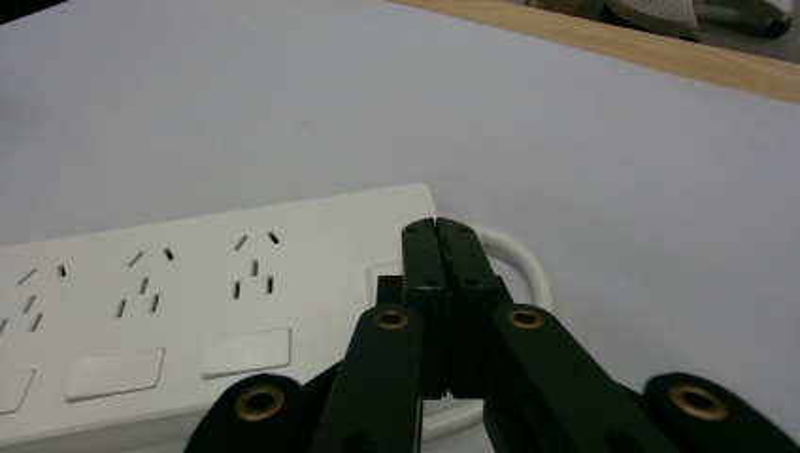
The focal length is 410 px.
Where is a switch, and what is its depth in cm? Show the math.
Pixel: (236, 353)
Endpoints: (203, 359), (289, 346)
Size in pixels = √((289 - 203)² + (359 - 346)²) = 87 px
Real size ≈ 2.9 cm
Distance from the camera = focal length × real size / size in pixels = 410 × 2.9 / 87 = 13.7 cm
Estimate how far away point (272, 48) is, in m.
0.33
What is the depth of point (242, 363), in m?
0.14
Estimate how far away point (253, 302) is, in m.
0.15
